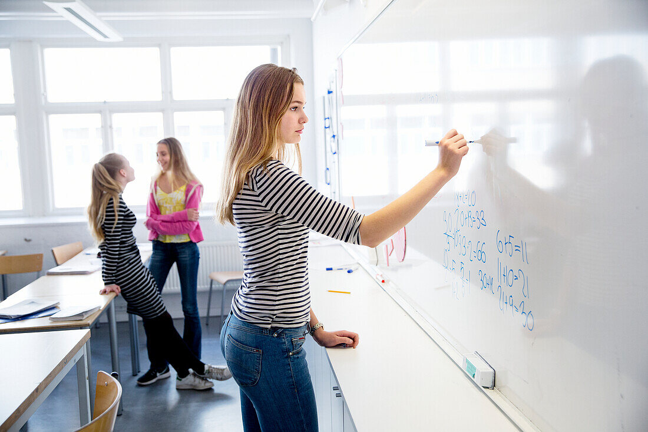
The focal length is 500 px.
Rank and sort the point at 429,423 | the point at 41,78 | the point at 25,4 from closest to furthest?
the point at 429,423, the point at 25,4, the point at 41,78

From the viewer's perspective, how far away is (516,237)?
3.46ft

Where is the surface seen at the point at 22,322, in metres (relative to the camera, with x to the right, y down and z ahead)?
(-1.40, 0.49, 2.32)

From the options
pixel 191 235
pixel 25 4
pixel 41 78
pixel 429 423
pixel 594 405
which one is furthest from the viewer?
pixel 41 78

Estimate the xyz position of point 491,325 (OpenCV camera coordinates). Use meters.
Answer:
(0.40, 0.26, 1.20)

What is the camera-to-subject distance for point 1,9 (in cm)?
398

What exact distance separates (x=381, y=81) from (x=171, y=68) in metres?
3.37

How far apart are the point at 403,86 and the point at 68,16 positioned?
9.05 ft

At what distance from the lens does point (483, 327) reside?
124cm

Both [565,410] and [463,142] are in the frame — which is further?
[463,142]

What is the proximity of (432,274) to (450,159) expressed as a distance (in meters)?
0.60

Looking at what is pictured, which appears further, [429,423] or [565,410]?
[429,423]

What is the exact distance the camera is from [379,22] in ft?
6.79

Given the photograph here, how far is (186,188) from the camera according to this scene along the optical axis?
10.9 ft

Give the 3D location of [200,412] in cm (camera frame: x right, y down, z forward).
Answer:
(-71, 113, 288)

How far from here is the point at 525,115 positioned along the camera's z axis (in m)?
1.00

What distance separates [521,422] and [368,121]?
1.61 meters

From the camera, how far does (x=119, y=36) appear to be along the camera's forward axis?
13.6 ft

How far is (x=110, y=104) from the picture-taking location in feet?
15.8

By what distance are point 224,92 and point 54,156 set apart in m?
1.76

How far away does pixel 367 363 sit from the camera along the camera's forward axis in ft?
4.67

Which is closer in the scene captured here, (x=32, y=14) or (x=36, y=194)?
(x=32, y=14)

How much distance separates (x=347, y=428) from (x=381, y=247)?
1067mm
